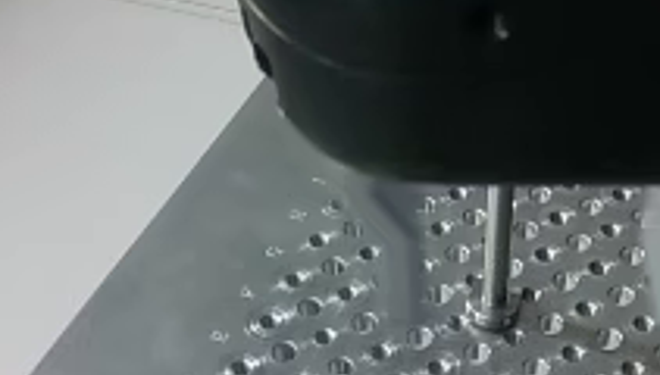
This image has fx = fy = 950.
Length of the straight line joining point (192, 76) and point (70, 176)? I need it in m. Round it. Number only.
0.3
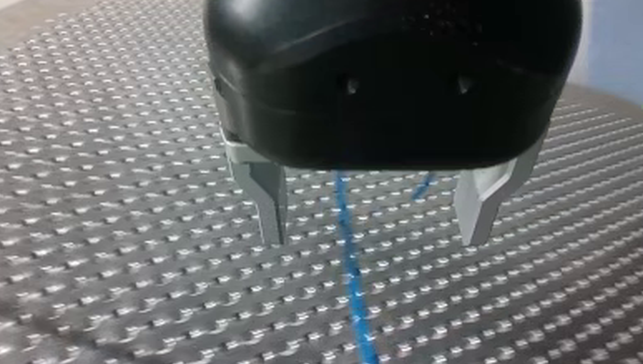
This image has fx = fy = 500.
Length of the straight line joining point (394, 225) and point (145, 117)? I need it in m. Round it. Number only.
0.2
